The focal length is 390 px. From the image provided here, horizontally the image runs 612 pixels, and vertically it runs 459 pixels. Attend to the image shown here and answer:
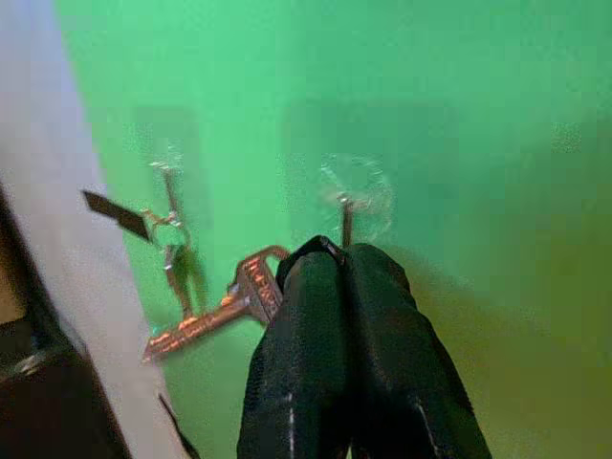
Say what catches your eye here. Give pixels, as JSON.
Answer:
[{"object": "clear hook", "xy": [349, 205]}]

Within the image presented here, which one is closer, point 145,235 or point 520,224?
point 520,224

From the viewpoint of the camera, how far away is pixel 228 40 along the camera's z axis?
0.119 m

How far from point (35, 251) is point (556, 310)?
646 millimetres

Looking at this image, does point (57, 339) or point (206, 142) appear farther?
point (57, 339)

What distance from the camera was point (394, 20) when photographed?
0.268 ft

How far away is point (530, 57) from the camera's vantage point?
6.7cm

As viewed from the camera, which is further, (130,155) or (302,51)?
(130,155)

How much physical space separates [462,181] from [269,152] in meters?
0.063

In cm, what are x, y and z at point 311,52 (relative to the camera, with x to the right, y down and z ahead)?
(0.2, -4.5, 10.0)

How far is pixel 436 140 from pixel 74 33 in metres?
0.201

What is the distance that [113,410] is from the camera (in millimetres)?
598

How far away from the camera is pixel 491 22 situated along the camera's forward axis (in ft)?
0.228

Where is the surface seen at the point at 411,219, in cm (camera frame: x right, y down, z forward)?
(2.7, -0.1, 9.6)

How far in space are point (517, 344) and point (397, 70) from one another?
69 millimetres

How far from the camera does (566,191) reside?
70 mm

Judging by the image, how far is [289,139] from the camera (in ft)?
0.382

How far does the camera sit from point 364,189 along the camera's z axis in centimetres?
10.3
